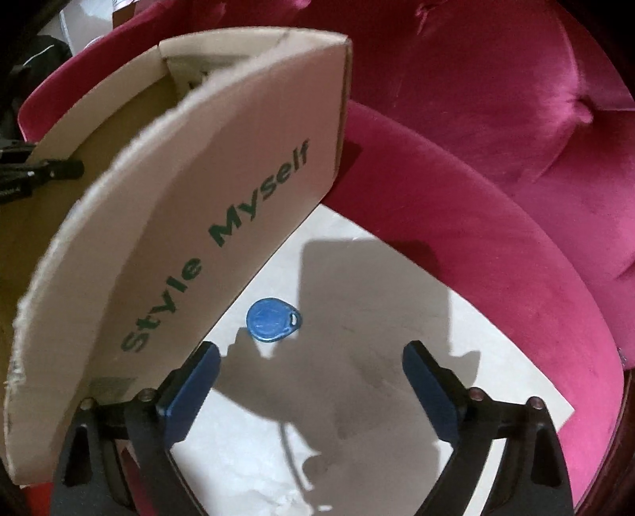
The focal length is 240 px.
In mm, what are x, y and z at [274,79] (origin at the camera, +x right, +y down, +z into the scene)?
(-12, -63, 60)

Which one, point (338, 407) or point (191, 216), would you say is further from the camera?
point (338, 407)

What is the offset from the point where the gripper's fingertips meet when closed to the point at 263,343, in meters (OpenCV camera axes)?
(-0.029, 0.003, 0.006)

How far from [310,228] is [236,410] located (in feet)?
0.407

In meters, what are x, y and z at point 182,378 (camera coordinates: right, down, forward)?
(-0.047, 0.037, 0.074)

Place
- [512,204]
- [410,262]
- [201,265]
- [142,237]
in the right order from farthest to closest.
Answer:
[512,204]
[410,262]
[201,265]
[142,237]

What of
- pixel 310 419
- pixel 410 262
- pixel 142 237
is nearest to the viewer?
pixel 142 237

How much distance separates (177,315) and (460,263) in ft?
0.586

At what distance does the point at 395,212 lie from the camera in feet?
0.551

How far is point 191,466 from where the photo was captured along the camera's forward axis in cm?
10.4

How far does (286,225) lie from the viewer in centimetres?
14.2

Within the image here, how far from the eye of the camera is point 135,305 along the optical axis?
2.79 inches

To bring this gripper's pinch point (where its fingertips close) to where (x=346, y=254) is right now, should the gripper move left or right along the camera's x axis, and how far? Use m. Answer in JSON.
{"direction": "right", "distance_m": 0.021}

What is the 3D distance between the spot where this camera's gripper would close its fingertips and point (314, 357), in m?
0.010

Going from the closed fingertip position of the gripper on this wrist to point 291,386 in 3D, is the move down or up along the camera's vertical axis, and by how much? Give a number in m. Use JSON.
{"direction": "down", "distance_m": 0.026}

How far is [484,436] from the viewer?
0.046 metres

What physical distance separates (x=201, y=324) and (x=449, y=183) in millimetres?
226

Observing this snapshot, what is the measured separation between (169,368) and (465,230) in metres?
0.228

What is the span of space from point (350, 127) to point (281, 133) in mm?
166

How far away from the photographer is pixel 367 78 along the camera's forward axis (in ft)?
0.694

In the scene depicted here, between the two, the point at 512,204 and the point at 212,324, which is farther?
the point at 512,204

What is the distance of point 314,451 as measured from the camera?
4.37 inches

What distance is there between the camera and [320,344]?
135 millimetres

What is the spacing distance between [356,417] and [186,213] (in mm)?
129

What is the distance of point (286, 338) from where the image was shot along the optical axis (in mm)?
136

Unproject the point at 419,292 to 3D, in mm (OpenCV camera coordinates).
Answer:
(66, 11, 139)

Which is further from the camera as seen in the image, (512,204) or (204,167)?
(512,204)
